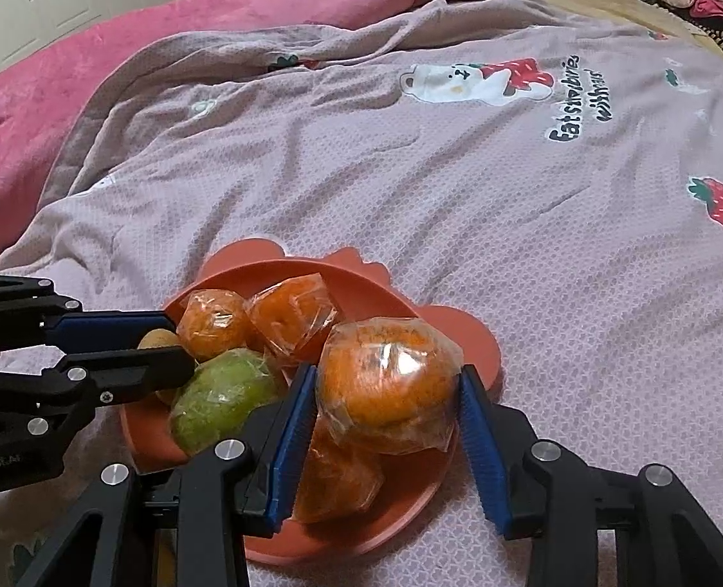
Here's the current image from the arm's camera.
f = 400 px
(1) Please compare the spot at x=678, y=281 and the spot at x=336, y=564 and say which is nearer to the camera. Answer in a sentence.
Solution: Comparing the spot at x=678, y=281 with the spot at x=336, y=564, the nearer to the camera is the spot at x=336, y=564.
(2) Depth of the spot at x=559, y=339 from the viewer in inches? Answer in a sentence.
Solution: The camera depth at the spot at x=559, y=339 is 6.1 inches.
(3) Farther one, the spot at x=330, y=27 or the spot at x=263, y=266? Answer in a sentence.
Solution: Comparing how far the spot at x=330, y=27 and the spot at x=263, y=266 are from the camera, the farther is the spot at x=330, y=27.
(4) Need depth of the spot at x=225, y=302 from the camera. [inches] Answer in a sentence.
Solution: The spot at x=225, y=302 is at a depth of 6.9 inches.
